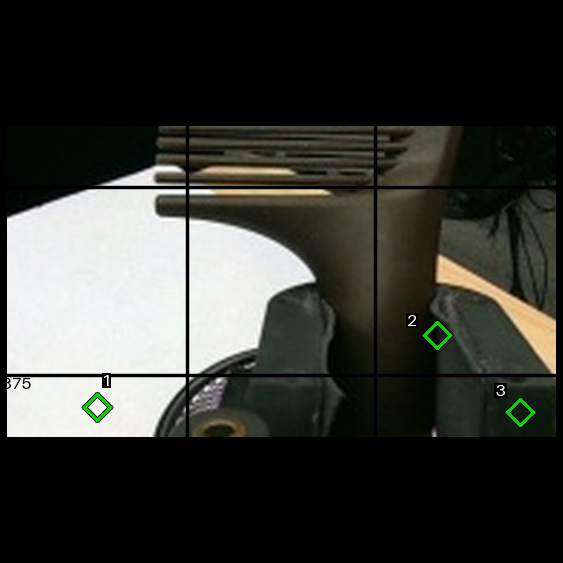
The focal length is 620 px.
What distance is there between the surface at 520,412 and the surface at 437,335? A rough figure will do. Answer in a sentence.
The straight-line distance between the surface at 520,412 and the surface at 437,335 is 26mm.
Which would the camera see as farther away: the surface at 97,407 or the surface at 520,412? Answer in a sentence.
Comparing the surface at 520,412 and the surface at 97,407, the more distant object is the surface at 97,407.
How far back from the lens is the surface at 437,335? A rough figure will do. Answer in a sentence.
From where the picture was taken, the surface at 437,335 is about 96mm away.
